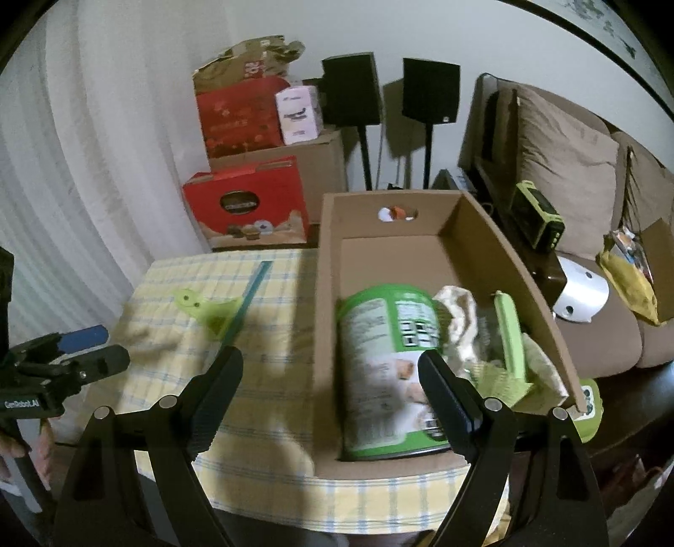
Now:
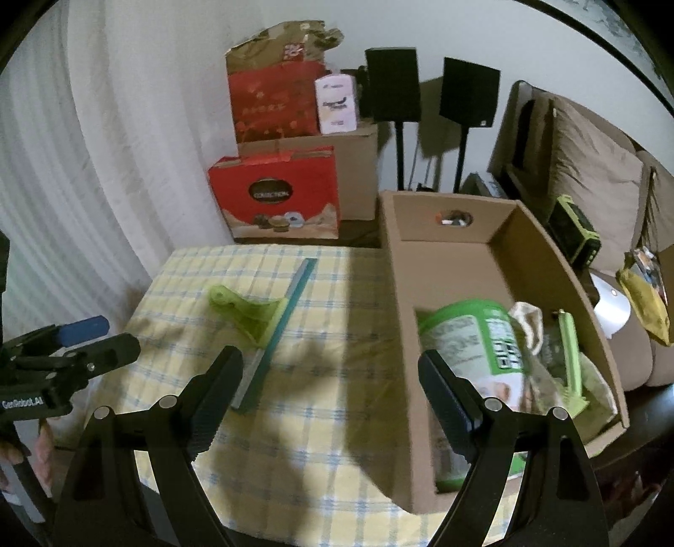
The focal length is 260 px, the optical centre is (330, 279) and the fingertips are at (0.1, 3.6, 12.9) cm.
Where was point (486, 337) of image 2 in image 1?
[393, 317]
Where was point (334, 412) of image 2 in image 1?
[277, 393]
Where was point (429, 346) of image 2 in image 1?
[345, 328]
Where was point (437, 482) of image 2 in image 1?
[344, 452]
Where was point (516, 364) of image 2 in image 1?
[427, 342]
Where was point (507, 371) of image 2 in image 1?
[412, 348]
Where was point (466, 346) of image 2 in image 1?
[373, 326]
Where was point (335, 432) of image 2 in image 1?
[277, 412]
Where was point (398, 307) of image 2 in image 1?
[316, 295]
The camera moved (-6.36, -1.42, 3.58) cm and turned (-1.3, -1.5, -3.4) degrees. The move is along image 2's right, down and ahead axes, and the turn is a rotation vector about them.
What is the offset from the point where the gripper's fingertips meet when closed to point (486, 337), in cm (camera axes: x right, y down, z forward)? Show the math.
Match in image 1: (393, 317)
Lens distortion: too large to triangulate
Depth by eye ≈ 16.7 cm
Right of the camera ≈ 11.8 cm
Down from the camera ≈ 4.4 cm
From the fingertips = (right, down, depth) - fingertips = (11.8, 4.4, 16.7) - (0.1, 3.6, 12.9) = (11.7, 0.8, 3.8) cm
Is that point where the fingertips would close? no
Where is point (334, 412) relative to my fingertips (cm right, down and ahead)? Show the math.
Match in image 1: (277, 393)
Lens distortion: too large to triangulate
Depth by eye ≈ 23.8 cm
Right of the camera ≈ 0.4 cm
Down from the camera ≈ 13.5 cm
From the fingertips = (right, down, depth) - fingertips = (0.4, 13.5, 23.8) - (0.1, 3.6, 12.9) = (0.3, 9.9, 10.9) cm
Is that point where the fingertips would close? no
